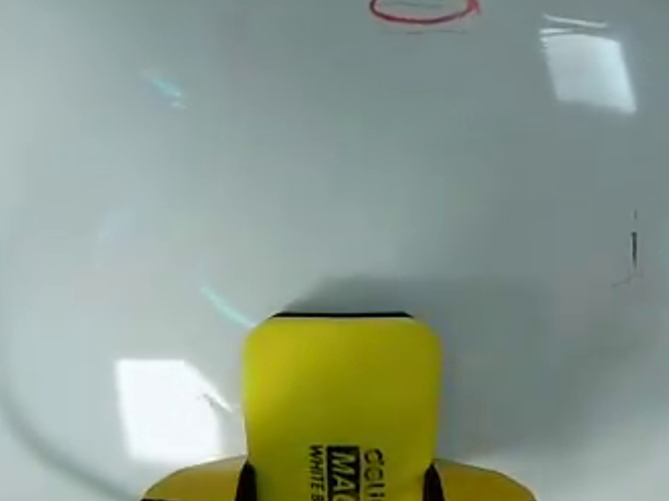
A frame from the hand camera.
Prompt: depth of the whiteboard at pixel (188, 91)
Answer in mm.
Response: roughly 136 millimetres

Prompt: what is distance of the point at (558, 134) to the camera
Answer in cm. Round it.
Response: roughly 13 centimetres

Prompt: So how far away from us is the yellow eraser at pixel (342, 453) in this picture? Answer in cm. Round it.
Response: roughly 9 centimetres

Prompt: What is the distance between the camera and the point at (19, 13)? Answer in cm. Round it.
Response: roughly 15 centimetres

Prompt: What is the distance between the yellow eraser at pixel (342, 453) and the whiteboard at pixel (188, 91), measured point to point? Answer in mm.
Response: roughly 124 millimetres

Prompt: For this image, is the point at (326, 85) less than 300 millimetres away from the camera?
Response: yes

